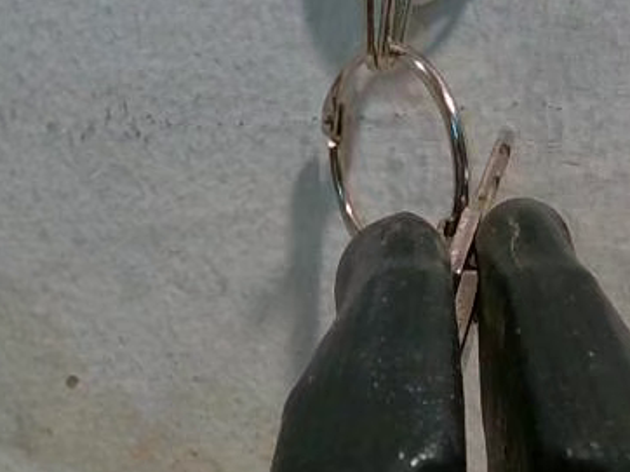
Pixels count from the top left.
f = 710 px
Question: Quick one: depth of the spot at (2, 241)?
[a] 0.407 metres
[b] 0.274 metres
[c] 0.184 metres
[d] 0.607 metres
Answer: [c]

Question: From where the camera stands, is the spot at (413, 44) or the spot at (378, 396) closer?
[a] the spot at (413, 44)
[b] the spot at (378, 396)
Answer: [b]

Question: Can you tell how far the spot at (279, 14) is from the camera?
[a] 0.303 metres
[b] 0.031 metres
[c] 0.067 metres
[d] 0.142 metres
Answer: [d]

Question: what's the real distance the spot at (160, 448) to the spot at (378, 396)
[a] 0.145 metres
[b] 0.292 metres
Answer: [a]

Question: How far is the spot at (160, 448) from where the picture was taken?
[a] 0.192 metres
[b] 0.397 metres
[c] 1.692 metres
[d] 0.819 metres
Answer: [a]

